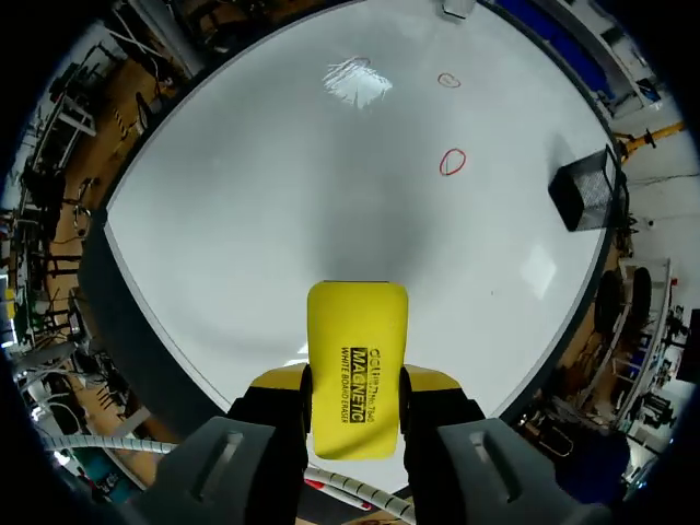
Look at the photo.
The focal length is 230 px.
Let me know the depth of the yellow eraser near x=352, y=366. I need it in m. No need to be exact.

The distance from the camera to the yellow eraser near x=352, y=366 is 0.10 meters.

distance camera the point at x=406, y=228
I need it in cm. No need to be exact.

Relative to the camera, the point at x=406, y=228 sits at a depth of 20 centimeters.

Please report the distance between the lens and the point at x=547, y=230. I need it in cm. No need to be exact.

The point at x=547, y=230 appears at a camera distance of 21 centimeters.

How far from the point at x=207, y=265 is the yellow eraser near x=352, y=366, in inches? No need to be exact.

The straight-line distance between the yellow eraser near x=352, y=366 and the point at x=207, y=265 is 7 inches.

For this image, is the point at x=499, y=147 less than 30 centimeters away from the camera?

Yes

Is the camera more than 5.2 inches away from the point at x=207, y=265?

Yes

